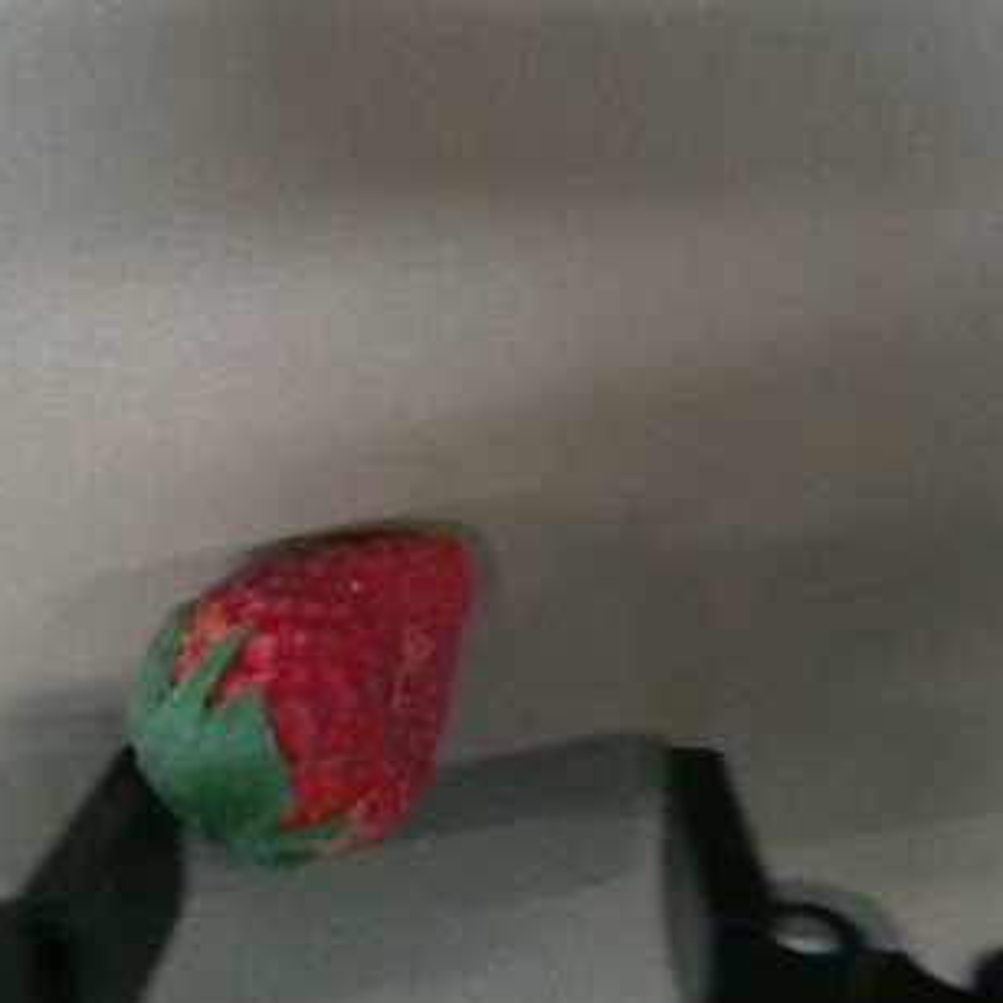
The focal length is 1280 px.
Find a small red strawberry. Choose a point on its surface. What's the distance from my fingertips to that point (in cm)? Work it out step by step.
Where the fingertips would meet: pixel (418, 809), depth ≈ 16.4 cm
Small red strawberry: pixel (296, 689), depth ≈ 12.3 cm
Ahead = object depth - fingertip depth = 12.3 - 16.4 = -4.1 cm
Right of the fingertips ≈ -0.9 cm
Down from the fingertips ≈ -2.7 cm
Distance = sqrt(ahead^2 + right^2 + down^2) = sqrt((-4.1)^2 + (-0.9)^2 + (-2.7)^2) = 5.0 cm
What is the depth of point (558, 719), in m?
0.154
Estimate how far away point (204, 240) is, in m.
0.134
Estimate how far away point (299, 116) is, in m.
0.131
